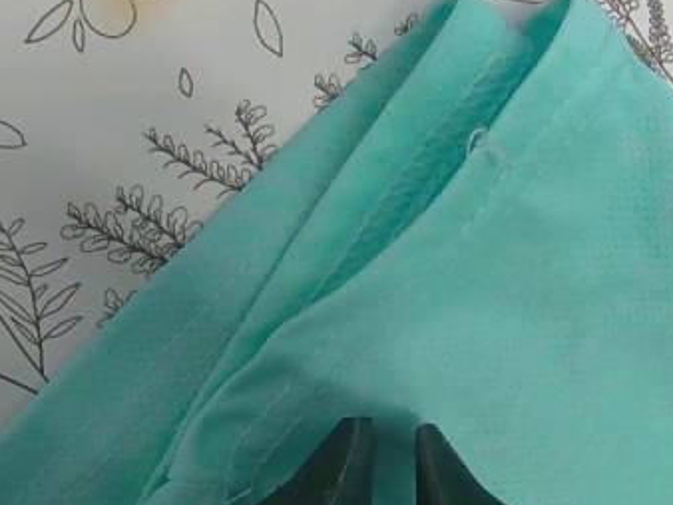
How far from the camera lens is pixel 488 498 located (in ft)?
0.323

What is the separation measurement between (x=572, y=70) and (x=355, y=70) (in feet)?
0.137

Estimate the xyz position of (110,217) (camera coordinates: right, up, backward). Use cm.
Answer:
(-3.9, 0.6, -14.2)

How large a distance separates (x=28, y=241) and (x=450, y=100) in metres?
0.080

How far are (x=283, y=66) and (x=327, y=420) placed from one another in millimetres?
66

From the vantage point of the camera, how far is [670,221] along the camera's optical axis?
0.156 metres

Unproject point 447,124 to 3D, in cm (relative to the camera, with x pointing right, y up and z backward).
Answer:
(2.1, 2.4, -14.9)

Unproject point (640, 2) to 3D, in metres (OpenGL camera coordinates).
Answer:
(0.060, 0.049, -0.156)

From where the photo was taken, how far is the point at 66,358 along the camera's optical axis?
141 mm

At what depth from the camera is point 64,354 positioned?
14.1 centimetres

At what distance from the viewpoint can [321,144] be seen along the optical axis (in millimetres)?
147

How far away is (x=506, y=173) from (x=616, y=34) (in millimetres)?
34

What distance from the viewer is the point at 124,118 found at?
14.2 cm

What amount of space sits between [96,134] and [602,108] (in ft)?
0.311

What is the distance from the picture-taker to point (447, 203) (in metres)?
0.149

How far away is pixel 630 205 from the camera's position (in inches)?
6.10

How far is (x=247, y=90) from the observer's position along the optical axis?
145 millimetres
